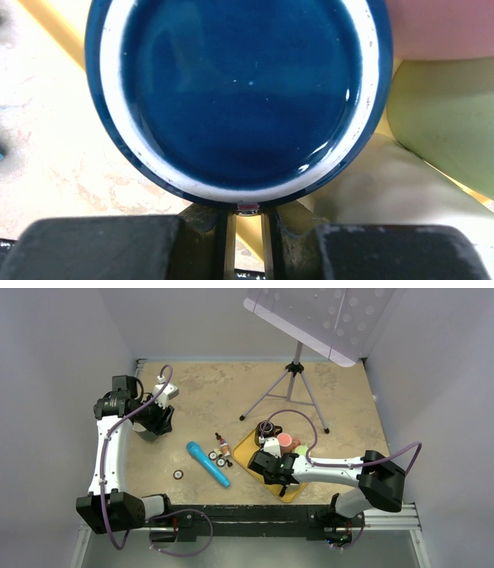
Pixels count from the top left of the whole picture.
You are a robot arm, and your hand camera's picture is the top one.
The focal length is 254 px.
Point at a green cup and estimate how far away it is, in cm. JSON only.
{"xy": [448, 117], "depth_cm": 10.9}
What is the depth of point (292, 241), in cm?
5.0
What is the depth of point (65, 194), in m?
0.175
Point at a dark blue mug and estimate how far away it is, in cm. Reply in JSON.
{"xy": [239, 87], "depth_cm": 7.7}
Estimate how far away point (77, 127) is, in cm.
15.8
